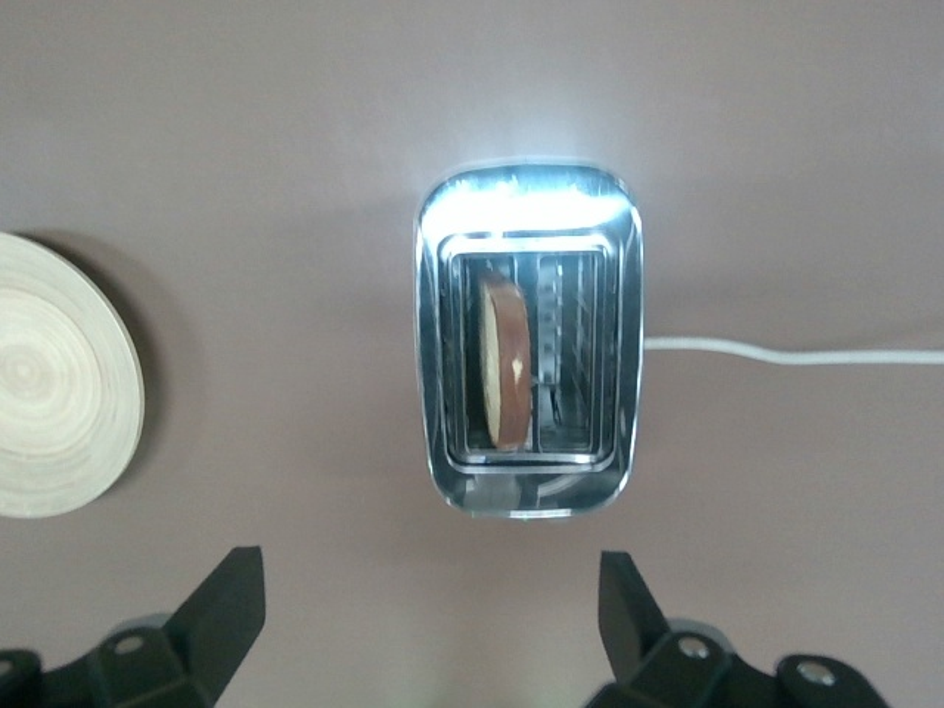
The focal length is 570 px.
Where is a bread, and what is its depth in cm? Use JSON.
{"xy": [503, 335], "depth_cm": 33.5}
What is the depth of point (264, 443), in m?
0.616
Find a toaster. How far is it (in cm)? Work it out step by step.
Location: (528, 250)
Opposite edges: (528, 164), (528, 516)
Apparent size = 516 - 164 = 352 px
Physical size: about 24.6 cm
Depth = focal length * physical size / apparent size = 570 * 24.6 / 352 = 39.8 cm
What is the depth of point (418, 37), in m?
0.512
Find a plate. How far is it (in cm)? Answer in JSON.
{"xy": [70, 368], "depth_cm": 59.2}
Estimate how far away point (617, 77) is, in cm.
51.0
